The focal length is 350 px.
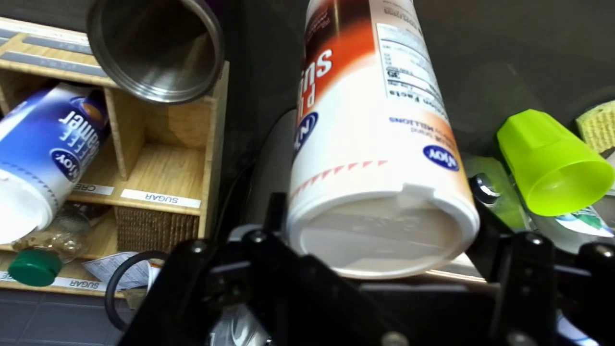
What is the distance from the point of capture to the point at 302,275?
0.09 m

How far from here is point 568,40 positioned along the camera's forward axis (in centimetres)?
38.4

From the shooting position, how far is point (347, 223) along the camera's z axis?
0.436 feet

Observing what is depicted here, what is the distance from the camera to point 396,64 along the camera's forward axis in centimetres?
15.8

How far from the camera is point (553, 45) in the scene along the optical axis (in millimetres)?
387

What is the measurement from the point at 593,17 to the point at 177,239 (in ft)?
1.68

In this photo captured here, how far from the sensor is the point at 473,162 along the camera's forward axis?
17.17 inches

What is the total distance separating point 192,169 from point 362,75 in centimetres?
33.5

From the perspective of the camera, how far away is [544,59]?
39.8 centimetres

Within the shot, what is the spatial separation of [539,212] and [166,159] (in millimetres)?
443

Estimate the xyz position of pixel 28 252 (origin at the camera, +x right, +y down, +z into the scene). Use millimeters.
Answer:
(-270, 76, 341)

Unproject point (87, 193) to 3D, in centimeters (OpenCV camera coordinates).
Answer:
(-23.9, 2.1, 38.1)

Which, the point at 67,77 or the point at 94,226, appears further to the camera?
the point at 94,226

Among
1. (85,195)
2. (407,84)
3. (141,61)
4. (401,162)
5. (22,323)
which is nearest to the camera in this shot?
(401,162)

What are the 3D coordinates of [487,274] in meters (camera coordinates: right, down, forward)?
(0.069, 0.039, 0.135)

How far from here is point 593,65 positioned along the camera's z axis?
403 mm

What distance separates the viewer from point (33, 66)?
1.025ft

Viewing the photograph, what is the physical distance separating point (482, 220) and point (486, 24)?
316 mm

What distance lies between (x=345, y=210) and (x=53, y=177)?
268 millimetres

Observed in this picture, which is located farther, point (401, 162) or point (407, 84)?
point (407, 84)

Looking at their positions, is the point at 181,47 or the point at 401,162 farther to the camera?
the point at 181,47

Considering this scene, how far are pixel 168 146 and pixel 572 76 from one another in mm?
500

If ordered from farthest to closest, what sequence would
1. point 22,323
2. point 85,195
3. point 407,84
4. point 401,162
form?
1. point 22,323
2. point 85,195
3. point 407,84
4. point 401,162
